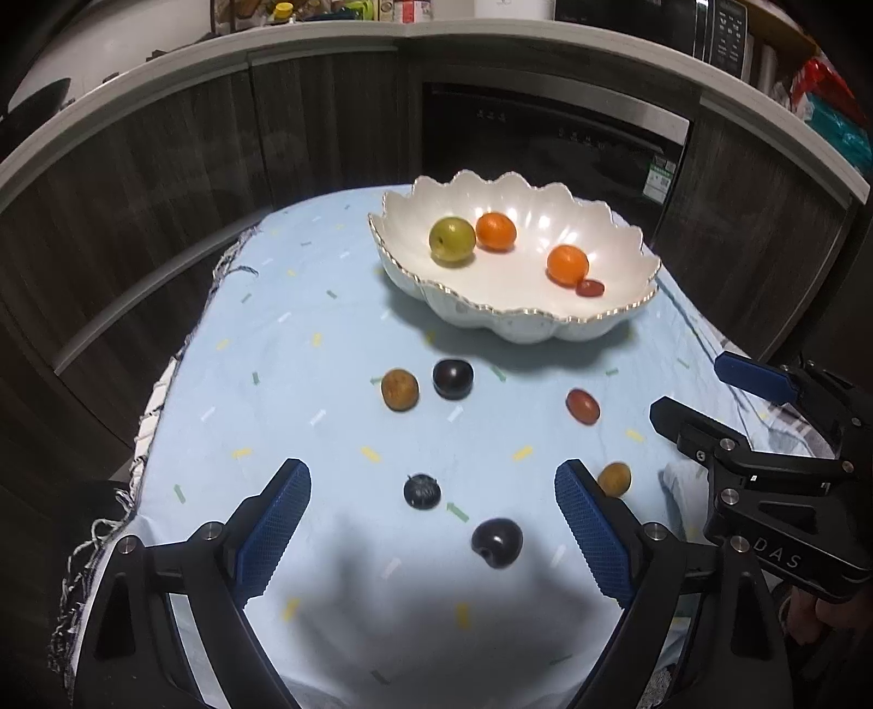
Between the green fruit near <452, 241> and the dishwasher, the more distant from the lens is the dishwasher.
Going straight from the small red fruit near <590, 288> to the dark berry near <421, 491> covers 25 cm.
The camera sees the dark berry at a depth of 18 cm.
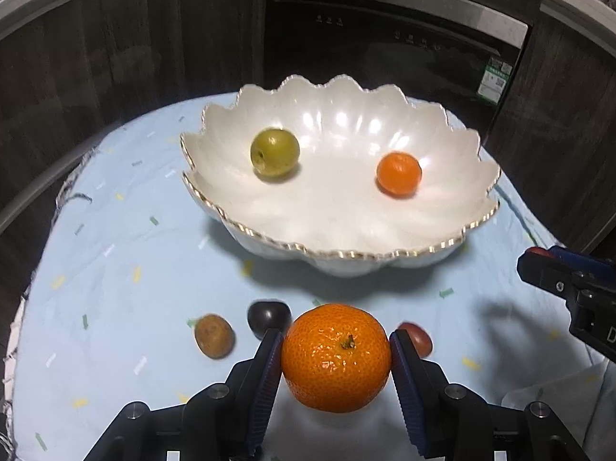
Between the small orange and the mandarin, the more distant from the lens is the small orange.
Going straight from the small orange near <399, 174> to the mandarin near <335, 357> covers 21 cm.
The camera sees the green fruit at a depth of 25 cm.
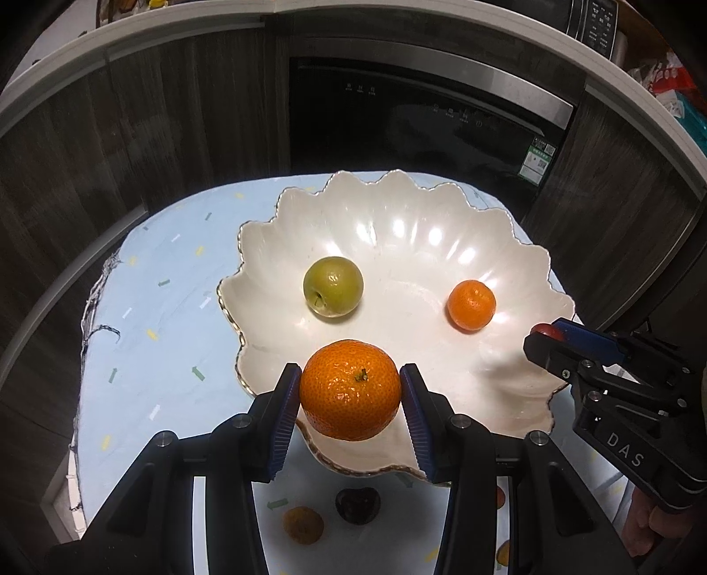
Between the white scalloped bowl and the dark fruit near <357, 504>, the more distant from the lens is the white scalloped bowl.
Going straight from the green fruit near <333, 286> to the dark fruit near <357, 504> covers 15 cm.
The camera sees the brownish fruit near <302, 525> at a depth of 12 cm.
